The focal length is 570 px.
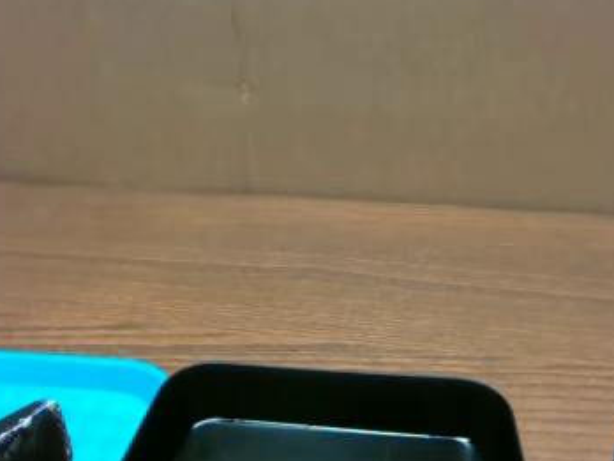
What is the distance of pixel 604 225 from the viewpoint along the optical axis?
0.581 meters

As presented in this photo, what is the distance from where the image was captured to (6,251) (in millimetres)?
551

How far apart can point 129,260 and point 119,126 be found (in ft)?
0.638

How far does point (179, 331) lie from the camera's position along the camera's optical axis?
17.01 inches

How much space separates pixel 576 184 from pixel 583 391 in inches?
11.99

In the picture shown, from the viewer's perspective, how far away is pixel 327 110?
1.985 ft

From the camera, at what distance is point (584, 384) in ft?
1.206

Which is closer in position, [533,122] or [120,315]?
[120,315]

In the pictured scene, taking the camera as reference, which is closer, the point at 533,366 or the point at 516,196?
the point at 533,366

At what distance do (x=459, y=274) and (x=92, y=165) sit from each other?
443 mm

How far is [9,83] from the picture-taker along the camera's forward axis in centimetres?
65.0

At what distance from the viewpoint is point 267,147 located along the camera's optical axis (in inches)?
25.06

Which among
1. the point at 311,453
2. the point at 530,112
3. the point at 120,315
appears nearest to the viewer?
the point at 311,453

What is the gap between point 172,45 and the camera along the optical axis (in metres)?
0.596

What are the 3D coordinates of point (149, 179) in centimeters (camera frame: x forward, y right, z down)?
(68.1, -18.4, -6.0)

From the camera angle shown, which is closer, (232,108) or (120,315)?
(120,315)

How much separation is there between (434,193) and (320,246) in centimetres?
16.4

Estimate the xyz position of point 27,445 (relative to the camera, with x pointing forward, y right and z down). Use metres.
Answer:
(0.086, -0.041, 0.032)

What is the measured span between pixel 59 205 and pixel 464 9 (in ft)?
1.553

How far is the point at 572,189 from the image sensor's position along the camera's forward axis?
23.81 inches

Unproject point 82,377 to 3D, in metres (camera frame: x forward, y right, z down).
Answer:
(0.376, -0.144, 0.094)

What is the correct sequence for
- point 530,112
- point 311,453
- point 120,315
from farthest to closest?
1. point 530,112
2. point 120,315
3. point 311,453

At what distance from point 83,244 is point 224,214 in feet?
0.466
